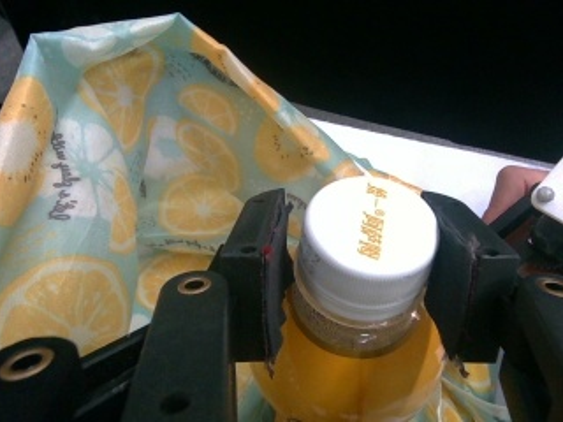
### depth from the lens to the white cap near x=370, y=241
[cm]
8.4

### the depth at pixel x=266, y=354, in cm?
8.1

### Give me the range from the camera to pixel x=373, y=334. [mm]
90

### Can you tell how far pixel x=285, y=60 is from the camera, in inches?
48.7

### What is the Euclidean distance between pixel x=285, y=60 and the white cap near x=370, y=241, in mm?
1254

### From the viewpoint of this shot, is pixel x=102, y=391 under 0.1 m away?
Yes

